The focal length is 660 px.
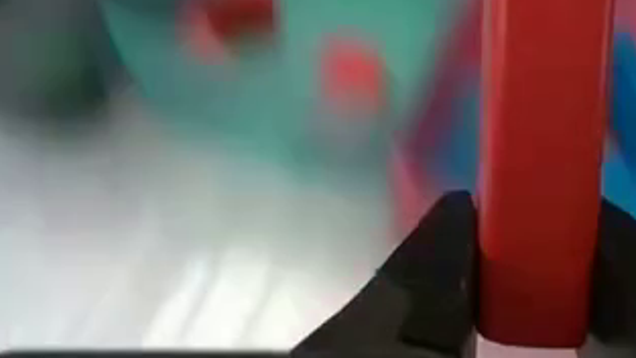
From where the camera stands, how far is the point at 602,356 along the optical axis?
0.075 m

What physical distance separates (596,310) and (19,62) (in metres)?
0.314

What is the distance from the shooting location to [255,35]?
351 millimetres

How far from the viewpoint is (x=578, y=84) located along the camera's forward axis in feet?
0.235

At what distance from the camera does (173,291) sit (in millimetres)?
271

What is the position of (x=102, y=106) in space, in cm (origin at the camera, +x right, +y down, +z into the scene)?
(-9.6, -3.4, 31.9)

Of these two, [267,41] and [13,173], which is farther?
[267,41]

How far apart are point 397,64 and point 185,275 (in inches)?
5.95

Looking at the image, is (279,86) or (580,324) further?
(279,86)

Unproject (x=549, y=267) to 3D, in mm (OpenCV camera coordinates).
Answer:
(28, 11, 77)

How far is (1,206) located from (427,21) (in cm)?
22.4

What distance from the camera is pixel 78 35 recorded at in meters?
0.342

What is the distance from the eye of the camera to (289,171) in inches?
11.92

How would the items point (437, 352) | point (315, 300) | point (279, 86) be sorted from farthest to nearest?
1. point (279, 86)
2. point (315, 300)
3. point (437, 352)

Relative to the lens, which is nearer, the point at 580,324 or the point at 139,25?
the point at 580,324

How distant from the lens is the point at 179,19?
35.2 cm

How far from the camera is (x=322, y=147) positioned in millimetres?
311

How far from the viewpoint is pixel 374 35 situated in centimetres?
35.6

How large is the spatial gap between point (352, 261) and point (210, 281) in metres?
0.056

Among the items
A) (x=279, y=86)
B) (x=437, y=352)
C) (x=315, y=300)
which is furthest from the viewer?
(x=279, y=86)

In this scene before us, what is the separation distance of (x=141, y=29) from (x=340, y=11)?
0.339 feet

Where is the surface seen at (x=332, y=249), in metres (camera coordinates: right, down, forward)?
(0.007, 0.029, 0.283)

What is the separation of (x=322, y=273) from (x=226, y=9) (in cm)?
15.0
